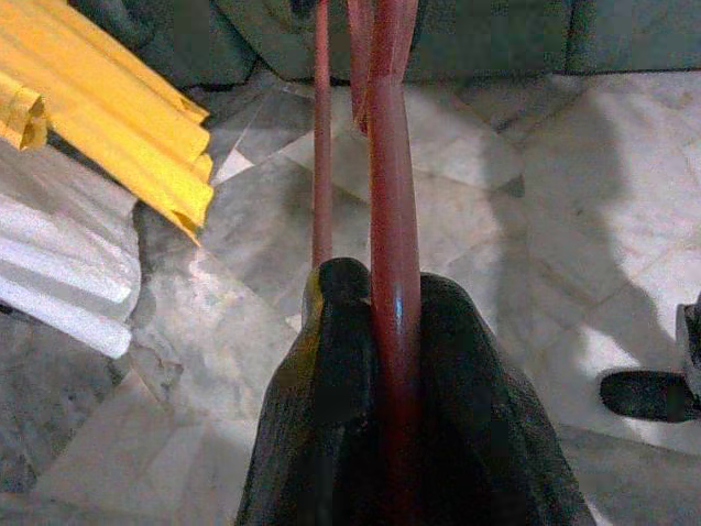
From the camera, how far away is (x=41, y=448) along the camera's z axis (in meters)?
1.01

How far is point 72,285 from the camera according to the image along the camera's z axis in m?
0.78

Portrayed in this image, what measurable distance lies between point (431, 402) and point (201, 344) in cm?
97.7

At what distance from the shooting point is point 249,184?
3.716ft

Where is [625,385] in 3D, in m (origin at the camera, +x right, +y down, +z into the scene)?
(0.405, 0.181, 0.651)

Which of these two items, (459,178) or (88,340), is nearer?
(88,340)

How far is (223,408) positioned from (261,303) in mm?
223

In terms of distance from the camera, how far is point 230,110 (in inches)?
51.00

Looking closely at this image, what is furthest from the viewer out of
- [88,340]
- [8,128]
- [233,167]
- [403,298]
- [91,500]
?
[233,167]

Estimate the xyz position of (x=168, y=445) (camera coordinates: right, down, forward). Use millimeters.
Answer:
(-366, 368, 900)

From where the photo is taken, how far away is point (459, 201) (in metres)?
0.91

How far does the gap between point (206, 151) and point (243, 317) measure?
53.9cm

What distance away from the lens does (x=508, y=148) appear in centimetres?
93.0

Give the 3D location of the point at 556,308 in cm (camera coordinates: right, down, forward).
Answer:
(34.9, 7.8, 75.4)

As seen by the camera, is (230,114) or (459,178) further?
(230,114)

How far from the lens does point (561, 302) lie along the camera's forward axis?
0.76 metres

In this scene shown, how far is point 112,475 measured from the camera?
92.1 cm

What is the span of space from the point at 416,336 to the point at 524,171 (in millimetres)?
914

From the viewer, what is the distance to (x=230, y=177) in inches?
46.07

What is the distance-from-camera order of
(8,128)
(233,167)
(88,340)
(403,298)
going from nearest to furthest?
(403,298) < (8,128) < (88,340) < (233,167)

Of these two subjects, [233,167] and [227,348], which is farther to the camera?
[233,167]

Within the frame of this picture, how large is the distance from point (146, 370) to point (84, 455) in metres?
0.22

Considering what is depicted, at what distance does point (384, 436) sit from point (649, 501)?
73.1cm
